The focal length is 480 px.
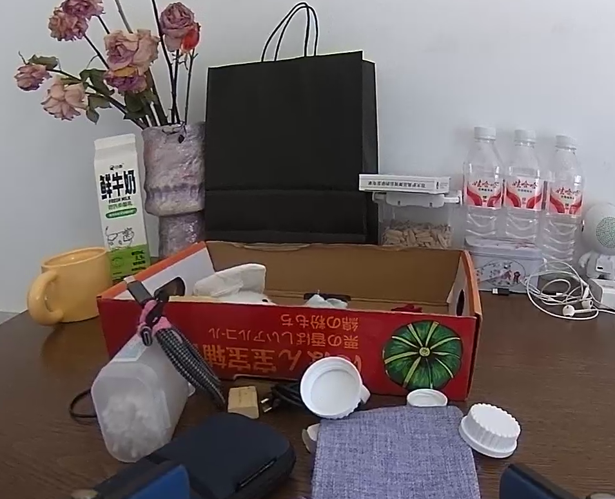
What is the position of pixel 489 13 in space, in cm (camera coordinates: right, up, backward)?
(27.4, 39.5, -66.5)

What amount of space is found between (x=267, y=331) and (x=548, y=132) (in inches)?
22.41

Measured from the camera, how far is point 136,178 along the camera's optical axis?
2.437 feet

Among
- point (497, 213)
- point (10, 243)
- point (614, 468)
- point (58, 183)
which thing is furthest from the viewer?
point (10, 243)

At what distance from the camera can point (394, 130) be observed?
752mm

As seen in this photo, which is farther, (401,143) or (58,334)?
(401,143)

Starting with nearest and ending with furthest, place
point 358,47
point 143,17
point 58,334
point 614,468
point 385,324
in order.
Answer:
point 614,468, point 385,324, point 58,334, point 358,47, point 143,17

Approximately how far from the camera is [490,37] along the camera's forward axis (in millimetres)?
675

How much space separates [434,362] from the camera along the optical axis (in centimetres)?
34.1

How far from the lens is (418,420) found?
0.30 meters

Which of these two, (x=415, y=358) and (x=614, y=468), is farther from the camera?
(x=415, y=358)

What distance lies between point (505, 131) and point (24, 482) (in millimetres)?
742

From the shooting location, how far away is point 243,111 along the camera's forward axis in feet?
2.34

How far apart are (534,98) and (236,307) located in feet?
1.91

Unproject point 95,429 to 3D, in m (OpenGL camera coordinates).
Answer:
(-0.167, -0.130, -0.325)

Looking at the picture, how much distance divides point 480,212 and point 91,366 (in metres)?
0.56

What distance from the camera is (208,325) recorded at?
38.2 centimetres

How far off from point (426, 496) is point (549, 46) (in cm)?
70.1

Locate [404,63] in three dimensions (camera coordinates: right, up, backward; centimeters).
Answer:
(14.7, 30.7, -72.5)

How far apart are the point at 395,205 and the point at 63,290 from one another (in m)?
0.45

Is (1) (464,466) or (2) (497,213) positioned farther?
(2) (497,213)

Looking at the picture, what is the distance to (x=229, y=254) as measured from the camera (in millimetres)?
617

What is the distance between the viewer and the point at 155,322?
0.31 meters
